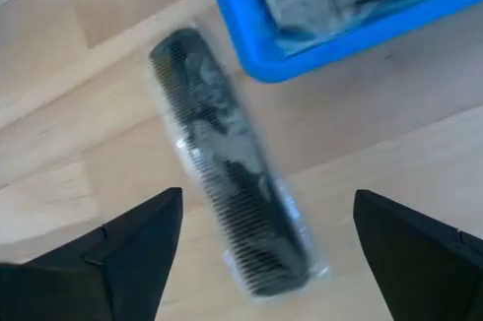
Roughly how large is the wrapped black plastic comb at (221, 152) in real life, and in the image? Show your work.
Actual span ≈ 12.8 cm
Endpoints: (164, 38), (290, 290)
Apparent span = √((290 − 164)² + (290 − 38)²) = 282 px
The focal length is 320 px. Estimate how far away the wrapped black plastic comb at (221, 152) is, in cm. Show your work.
Distance from the camera = focal length × actual span ÷ apparent span = 320 × 12.8 ÷ 282 = 14.5 cm
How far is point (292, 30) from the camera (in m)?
0.11
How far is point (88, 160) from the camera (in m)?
0.16
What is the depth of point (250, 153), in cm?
14.2
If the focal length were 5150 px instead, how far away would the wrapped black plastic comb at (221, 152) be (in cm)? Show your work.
Distance from the camera = focal length × actual span ÷ apparent span = 5150 × 12.8 ÷ 282 = 233.8 cm
